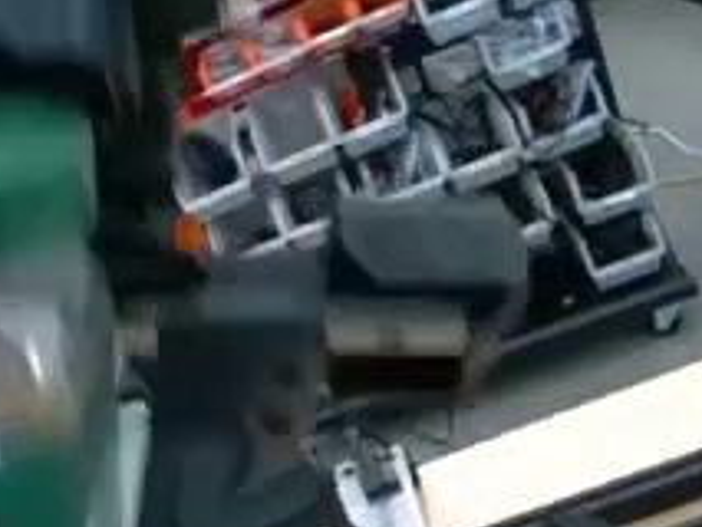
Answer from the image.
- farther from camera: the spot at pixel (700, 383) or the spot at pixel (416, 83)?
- The spot at pixel (416, 83) is farther.
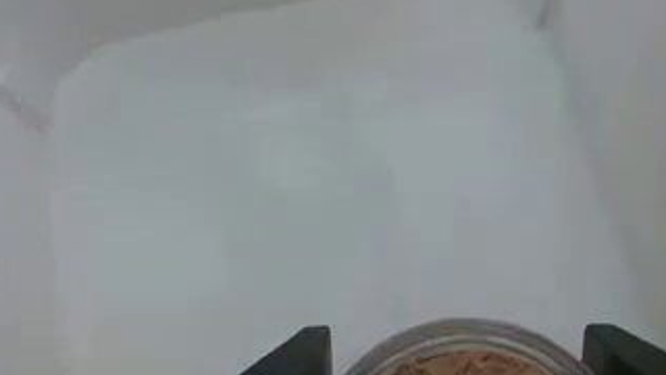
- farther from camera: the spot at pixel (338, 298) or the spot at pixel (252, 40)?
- The spot at pixel (252, 40) is farther.
